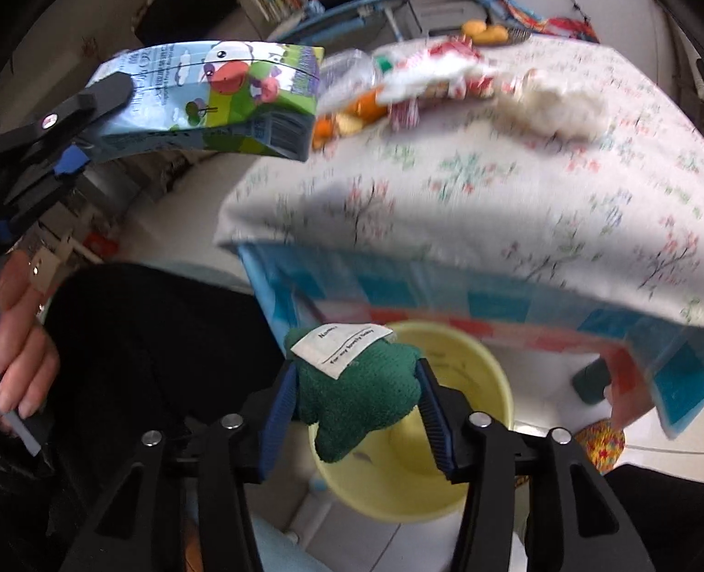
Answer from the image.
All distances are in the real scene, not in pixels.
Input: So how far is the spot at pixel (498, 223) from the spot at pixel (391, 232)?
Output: approximately 6.8 cm
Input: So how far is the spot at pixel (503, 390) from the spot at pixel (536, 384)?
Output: approximately 26.7 cm
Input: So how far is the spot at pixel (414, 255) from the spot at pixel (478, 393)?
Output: approximately 27.7 cm
